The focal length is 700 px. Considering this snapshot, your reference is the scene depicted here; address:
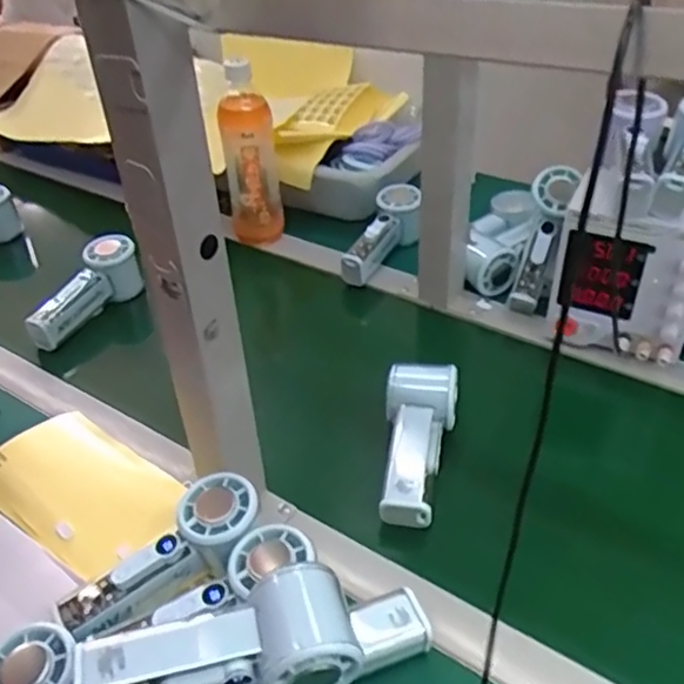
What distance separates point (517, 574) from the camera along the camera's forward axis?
0.831 meters

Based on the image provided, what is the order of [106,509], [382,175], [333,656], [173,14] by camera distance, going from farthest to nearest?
[382,175], [106,509], [333,656], [173,14]

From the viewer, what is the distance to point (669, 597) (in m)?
0.785

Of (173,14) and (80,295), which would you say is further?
(80,295)

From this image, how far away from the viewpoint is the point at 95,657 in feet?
1.235

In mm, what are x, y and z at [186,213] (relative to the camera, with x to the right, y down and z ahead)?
(-87, -72, 391)

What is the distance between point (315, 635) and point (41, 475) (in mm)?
316

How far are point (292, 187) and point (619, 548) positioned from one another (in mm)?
595

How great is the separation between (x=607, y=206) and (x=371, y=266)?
28.2 centimetres

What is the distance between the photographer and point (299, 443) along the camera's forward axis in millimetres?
1231

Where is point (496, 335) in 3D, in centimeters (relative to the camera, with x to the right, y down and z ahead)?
(17.3, -0.7, 78.4)

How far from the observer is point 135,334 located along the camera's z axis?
0.828m

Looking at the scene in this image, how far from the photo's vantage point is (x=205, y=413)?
0.502m

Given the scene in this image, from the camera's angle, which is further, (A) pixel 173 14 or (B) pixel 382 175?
(B) pixel 382 175

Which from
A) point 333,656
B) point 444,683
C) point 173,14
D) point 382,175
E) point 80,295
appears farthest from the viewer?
point 382,175

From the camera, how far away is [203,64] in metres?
1.099

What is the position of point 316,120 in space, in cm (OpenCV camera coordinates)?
(-3.5, -30.7, 97.4)

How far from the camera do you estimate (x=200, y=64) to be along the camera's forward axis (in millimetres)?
1109

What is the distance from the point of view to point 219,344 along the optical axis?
0.462 metres

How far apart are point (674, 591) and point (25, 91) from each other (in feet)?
3.948

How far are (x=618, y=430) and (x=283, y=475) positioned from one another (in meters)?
0.682

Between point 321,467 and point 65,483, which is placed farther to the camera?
point 321,467

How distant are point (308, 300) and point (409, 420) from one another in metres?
0.488
